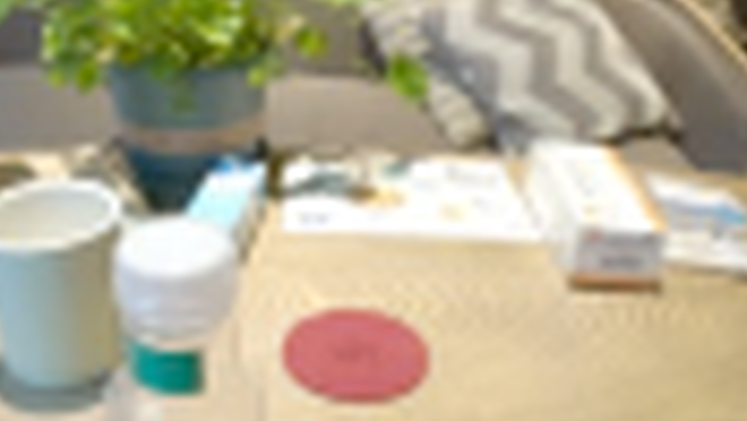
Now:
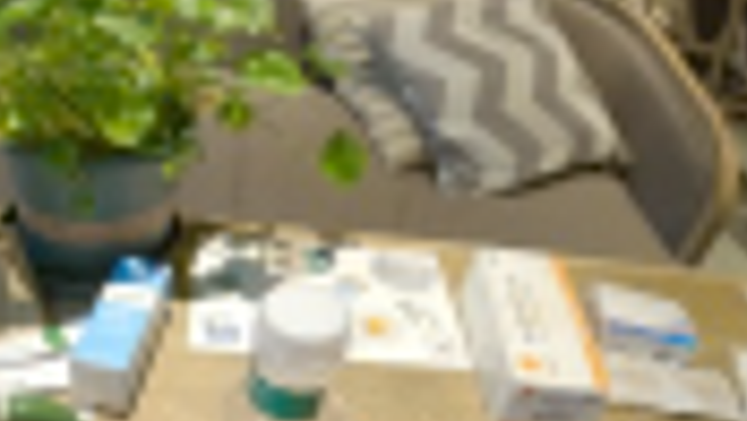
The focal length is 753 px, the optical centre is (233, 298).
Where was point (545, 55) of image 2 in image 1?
[591, 31]
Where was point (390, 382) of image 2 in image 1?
[469, 249]
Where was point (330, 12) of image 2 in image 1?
[387, 11]
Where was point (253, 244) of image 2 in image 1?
[334, 161]
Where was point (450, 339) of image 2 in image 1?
[520, 220]
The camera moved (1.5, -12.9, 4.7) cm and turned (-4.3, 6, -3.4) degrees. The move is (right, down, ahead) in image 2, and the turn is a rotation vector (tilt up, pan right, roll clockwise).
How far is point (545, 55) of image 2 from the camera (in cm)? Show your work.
Same point in image 1: (591, 31)
Lens distortion: too large to triangulate
Depth ≈ 123.6 cm
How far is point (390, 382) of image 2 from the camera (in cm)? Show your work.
Same point in image 1: (469, 249)
Lens distortion: too large to triangulate
Depth ≈ 52.0 cm
